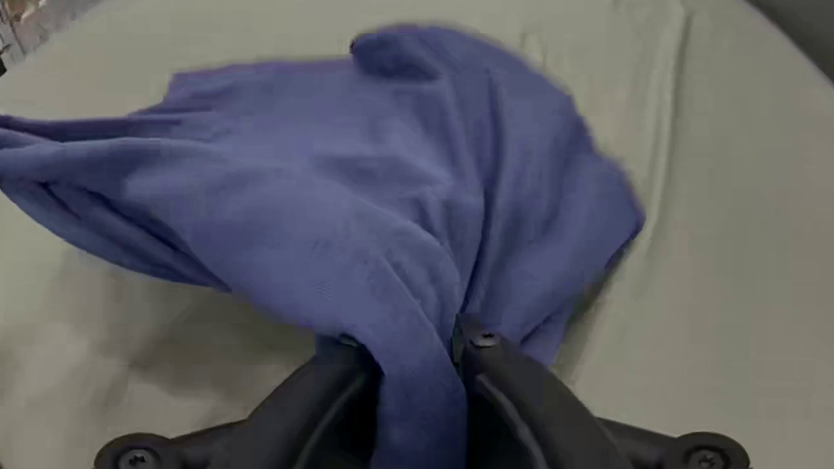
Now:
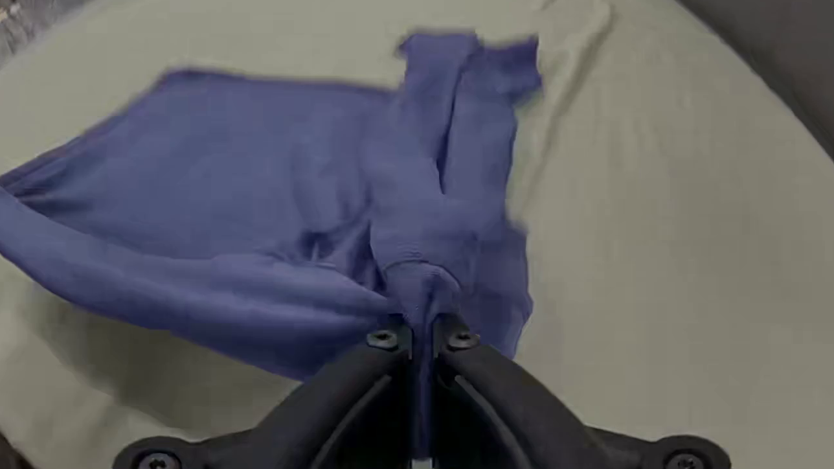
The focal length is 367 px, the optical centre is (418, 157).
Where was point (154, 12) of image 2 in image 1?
[186, 0]
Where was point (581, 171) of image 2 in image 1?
[693, 191]
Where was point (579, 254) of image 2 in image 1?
[702, 294]
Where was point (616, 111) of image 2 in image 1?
[712, 117]
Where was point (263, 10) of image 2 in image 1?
out of view
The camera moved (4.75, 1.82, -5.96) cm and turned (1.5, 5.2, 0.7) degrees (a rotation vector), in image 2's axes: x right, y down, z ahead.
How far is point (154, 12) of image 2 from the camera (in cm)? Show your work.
Same point in image 1: (186, 0)
Lens distortion: too large to triangulate
Depth ≈ 67.4 cm
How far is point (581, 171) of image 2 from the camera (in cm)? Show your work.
Same point in image 1: (693, 191)
Lens distortion: too large to triangulate
Depth ≈ 32.2 cm
